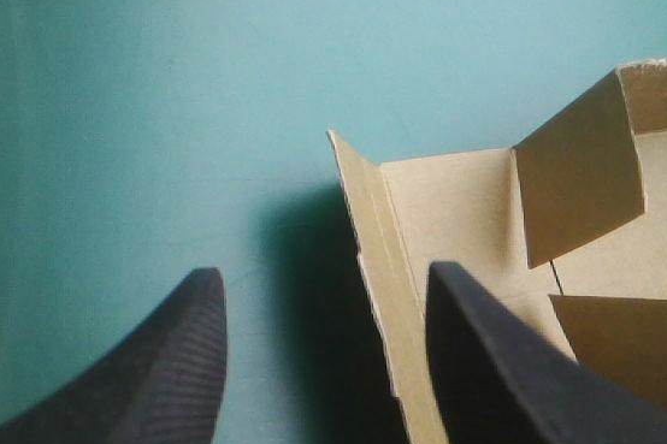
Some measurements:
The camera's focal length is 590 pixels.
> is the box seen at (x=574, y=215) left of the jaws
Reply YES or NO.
NO
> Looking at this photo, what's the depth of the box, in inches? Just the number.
11.9
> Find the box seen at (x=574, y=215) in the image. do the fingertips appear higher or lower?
lower
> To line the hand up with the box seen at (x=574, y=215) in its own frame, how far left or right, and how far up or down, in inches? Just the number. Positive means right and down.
(5.1, 2.6)
